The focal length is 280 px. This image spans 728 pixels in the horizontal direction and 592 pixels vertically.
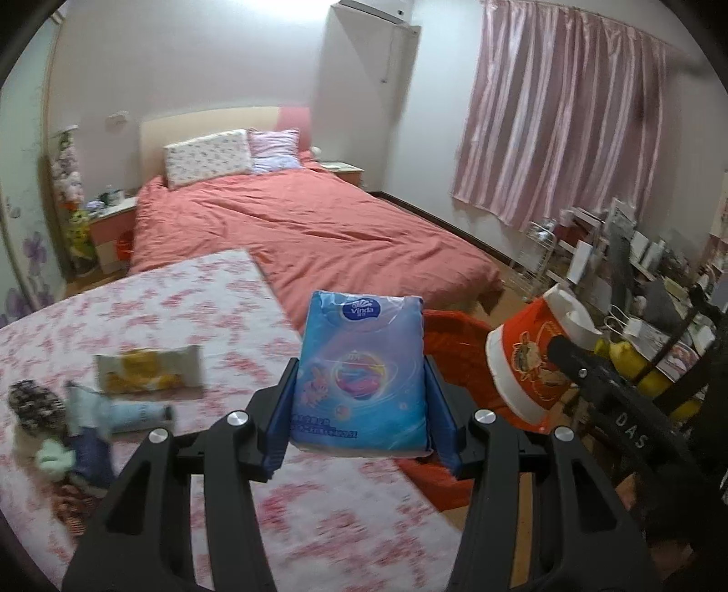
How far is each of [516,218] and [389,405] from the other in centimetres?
238.8

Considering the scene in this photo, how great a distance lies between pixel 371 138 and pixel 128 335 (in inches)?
118.85

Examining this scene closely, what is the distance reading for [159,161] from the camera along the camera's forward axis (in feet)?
4.768

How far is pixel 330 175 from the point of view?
1941 millimetres

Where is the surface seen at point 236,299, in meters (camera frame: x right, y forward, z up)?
(-0.179, 0.368, -0.003)

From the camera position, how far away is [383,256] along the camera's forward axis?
40.61 inches

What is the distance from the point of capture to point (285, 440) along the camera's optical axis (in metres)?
0.084

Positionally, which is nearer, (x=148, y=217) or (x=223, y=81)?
(x=148, y=217)

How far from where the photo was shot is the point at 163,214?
3.733 feet

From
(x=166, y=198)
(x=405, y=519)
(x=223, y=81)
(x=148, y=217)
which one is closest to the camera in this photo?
(x=405, y=519)

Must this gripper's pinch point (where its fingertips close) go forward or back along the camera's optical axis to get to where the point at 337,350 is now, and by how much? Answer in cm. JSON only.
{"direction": "back", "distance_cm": 2.2}

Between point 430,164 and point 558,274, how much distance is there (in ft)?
5.525

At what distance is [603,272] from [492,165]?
1294mm

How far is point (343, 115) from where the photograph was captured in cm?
232.9

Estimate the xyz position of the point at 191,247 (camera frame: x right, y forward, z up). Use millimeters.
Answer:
(-659, 919, 192)

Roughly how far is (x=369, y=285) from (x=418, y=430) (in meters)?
0.783

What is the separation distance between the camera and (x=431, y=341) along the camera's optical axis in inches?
17.19

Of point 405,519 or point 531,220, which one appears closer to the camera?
point 405,519

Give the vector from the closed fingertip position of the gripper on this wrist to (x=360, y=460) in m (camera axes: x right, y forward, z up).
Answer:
(-0.002, 0.089, -0.110)

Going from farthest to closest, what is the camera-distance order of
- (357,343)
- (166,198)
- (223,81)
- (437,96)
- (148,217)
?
(437,96) > (223,81) > (166,198) > (148,217) > (357,343)

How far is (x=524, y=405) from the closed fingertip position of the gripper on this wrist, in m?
0.133

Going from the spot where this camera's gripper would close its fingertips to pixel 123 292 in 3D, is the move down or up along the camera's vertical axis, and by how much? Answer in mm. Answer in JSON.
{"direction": "up", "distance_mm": 43}

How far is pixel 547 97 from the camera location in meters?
1.396

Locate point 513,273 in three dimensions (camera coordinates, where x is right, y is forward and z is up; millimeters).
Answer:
(1251, 2104, 201)

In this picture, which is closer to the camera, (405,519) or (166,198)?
(405,519)

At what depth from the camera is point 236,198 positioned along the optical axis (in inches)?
56.15

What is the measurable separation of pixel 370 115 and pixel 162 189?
2.148m
